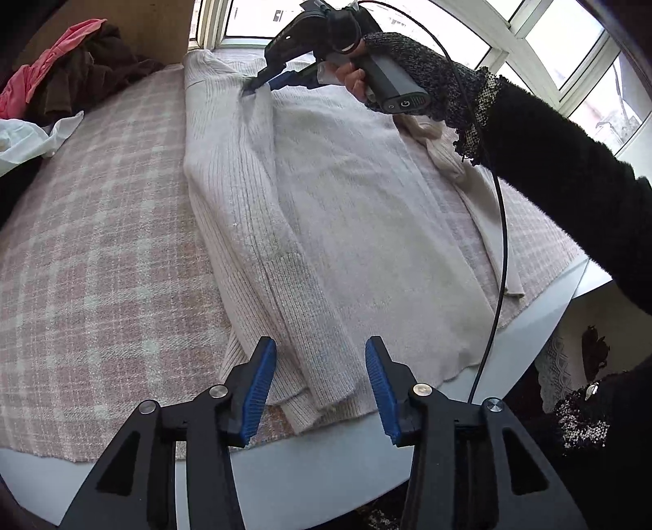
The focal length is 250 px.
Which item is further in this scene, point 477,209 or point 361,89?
point 477,209

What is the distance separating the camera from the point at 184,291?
5.73 inches

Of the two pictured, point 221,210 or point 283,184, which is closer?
point 221,210

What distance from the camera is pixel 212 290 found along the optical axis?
15.3 cm

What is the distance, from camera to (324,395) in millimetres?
133

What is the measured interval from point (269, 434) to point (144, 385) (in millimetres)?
82

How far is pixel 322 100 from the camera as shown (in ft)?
0.96

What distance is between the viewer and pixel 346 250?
0.19 m

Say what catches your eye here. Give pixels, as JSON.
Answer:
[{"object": "bench", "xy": [102, 245]}]

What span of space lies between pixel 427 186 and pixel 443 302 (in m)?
0.15

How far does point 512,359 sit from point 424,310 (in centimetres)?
13.9

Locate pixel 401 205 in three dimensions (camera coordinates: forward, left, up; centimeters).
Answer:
(23.9, -8.1, 7.0)

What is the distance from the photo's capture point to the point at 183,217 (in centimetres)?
16.7

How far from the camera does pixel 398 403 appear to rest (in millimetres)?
72

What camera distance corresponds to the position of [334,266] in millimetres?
184

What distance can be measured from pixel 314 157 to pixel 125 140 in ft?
0.73

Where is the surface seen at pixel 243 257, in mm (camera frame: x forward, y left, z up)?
(143, 46, 10)

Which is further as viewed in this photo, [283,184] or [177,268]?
[283,184]
